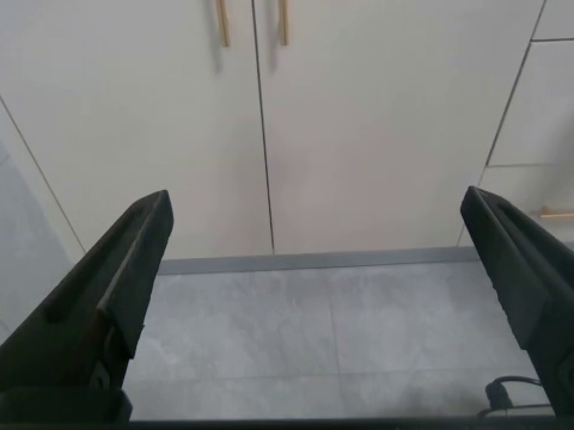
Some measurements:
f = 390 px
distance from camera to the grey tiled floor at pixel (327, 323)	88.7 cm
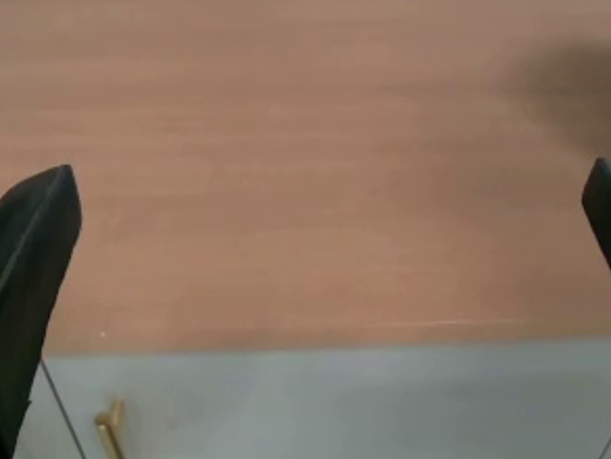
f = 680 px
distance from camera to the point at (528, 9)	65.1 cm
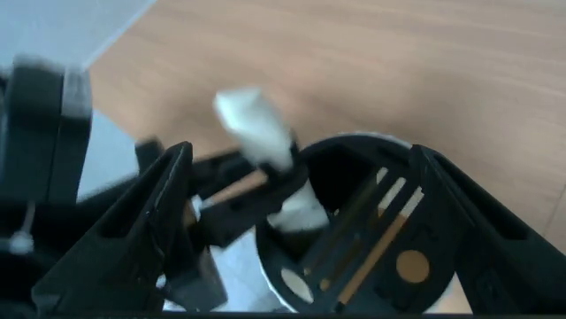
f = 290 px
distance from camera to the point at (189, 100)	61.3 cm
